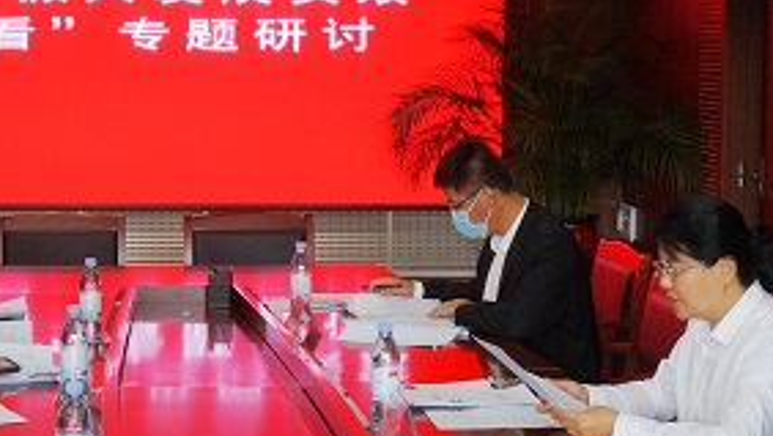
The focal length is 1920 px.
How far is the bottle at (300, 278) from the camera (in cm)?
570.0
